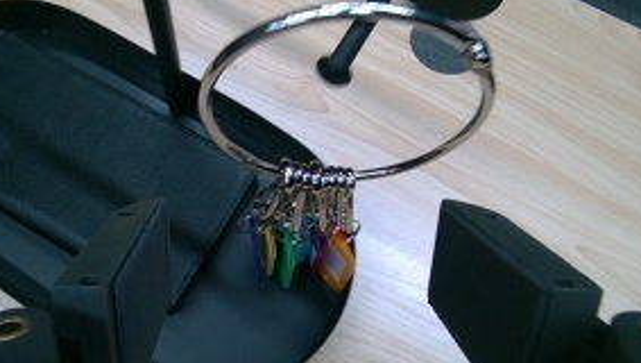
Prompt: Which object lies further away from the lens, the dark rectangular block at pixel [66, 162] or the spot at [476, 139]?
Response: the spot at [476, 139]

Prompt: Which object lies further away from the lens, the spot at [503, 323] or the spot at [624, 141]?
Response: the spot at [624, 141]

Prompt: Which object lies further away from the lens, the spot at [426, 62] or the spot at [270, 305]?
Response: the spot at [426, 62]

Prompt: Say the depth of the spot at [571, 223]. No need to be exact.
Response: 13 inches

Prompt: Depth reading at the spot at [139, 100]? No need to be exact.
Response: 12 inches

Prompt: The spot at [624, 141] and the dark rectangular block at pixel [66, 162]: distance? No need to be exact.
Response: 14 inches

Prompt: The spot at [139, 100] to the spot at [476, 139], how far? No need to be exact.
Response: 9 inches

